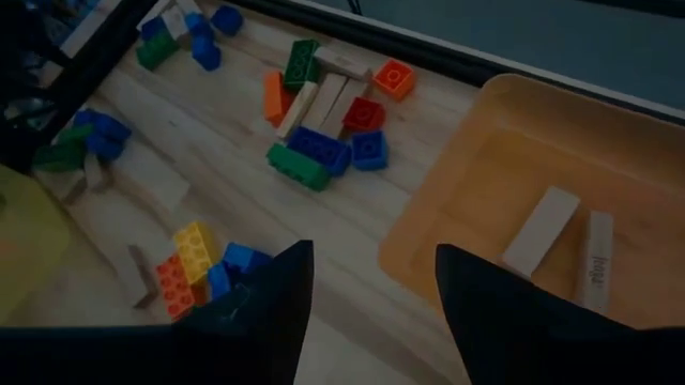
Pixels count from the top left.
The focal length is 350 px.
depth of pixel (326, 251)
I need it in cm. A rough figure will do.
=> Roughly 34 centimeters from the viewpoint.
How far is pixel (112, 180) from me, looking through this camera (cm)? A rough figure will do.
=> The depth is 48 centimeters.
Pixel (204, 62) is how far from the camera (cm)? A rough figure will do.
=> That's 48 centimeters.
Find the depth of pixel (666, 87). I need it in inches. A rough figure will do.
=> It's roughly 42 inches from the lens.
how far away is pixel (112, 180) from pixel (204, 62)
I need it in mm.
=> Around 206 millimeters.
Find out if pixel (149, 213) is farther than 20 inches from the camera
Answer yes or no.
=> No.
